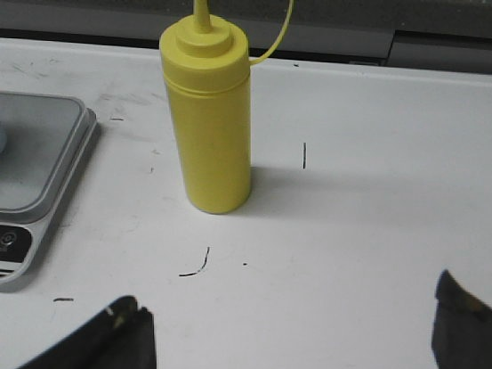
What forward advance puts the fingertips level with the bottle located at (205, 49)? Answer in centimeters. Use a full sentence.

The forward offset of the bottle located at (205, 49) from the gripper's fingertips along the gripper's pointing direction is 20.3 cm.

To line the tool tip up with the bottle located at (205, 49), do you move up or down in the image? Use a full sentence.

For pointing at the bottle located at (205, 49), the required shift in the wrist image is up.

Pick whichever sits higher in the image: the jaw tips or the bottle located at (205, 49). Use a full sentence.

The bottle located at (205, 49) is higher in the image.

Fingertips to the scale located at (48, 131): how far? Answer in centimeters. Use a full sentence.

The distance separating the scale located at (48, 131) from the fingertips is 38.3 cm.

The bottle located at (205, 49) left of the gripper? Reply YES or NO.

YES

